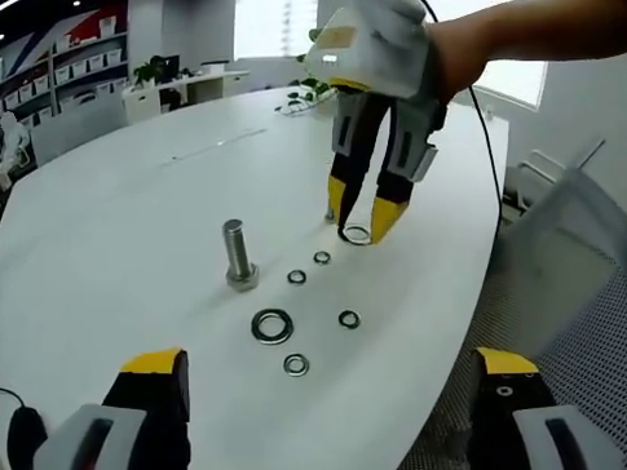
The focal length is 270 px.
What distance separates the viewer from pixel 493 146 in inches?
30.07

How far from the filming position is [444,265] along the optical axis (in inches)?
11.43

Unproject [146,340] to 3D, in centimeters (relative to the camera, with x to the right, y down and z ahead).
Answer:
(-14.8, 9.3, 19.7)

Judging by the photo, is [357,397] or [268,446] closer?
[268,446]

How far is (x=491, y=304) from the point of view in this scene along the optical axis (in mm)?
248

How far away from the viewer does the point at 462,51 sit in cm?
14.7

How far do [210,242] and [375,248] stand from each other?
0.194m

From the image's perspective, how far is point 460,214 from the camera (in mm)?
381

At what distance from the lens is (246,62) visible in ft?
11.497

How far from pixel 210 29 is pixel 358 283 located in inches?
199.99

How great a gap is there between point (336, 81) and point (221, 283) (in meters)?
0.208

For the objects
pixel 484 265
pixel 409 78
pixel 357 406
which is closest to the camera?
pixel 409 78

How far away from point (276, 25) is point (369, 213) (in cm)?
407.5

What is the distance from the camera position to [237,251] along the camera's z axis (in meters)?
0.231

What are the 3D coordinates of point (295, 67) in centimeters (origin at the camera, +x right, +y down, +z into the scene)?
(-25.9, -227.8, 323.0)

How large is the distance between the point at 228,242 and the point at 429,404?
21.1cm

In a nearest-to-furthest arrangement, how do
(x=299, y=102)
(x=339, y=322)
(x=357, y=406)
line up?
(x=357, y=406) < (x=339, y=322) < (x=299, y=102)

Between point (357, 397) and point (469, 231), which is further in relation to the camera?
point (469, 231)

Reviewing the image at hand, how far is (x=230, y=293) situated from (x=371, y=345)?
137 millimetres

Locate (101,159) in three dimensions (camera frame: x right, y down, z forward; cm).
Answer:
(-57.3, -20.4, 55.5)

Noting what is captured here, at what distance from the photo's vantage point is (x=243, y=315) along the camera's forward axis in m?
0.230

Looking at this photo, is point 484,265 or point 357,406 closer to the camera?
point 357,406

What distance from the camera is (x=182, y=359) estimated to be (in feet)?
0.318
